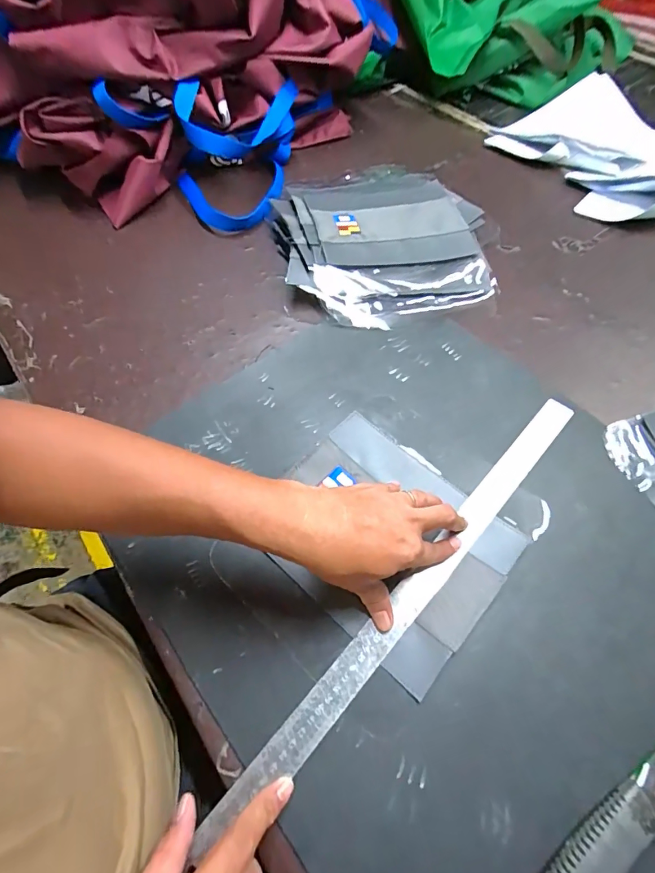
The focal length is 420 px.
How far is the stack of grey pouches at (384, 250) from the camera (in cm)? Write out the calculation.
Endpoints: (278, 250), (482, 250)
Real size ≈ 29.7 cm
Apparent size = 482 - 278 = 204 px
Depth = focal length × real size / apparent size = 420 × 29.7 / 204 = 61.1 cm
